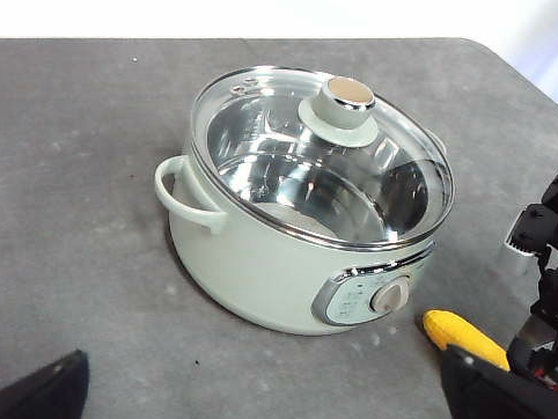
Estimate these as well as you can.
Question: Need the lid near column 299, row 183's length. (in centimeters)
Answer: 23.5 cm.

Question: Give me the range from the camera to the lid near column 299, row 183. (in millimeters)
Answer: 562 mm.

